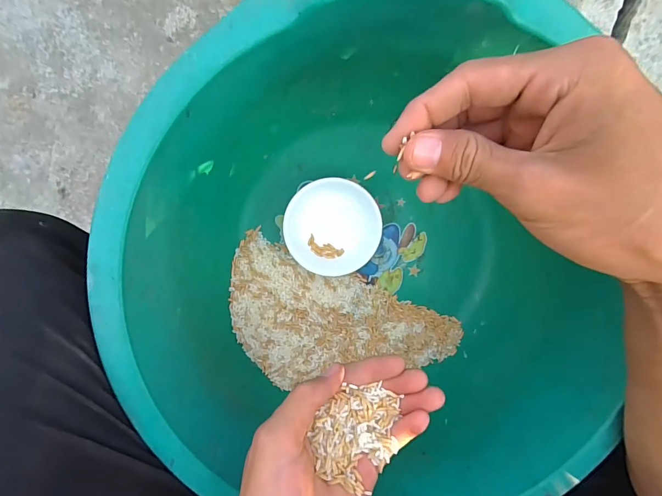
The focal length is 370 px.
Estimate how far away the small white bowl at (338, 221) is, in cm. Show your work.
Edges: (282, 228), (382, 228)
Real span ~ 9.2 cm
Span in pixels = 382 - 282 = 100 px
Depth = focal length * real span / span in pixels = 370 * 9.2 / 100 = 34.0 cm
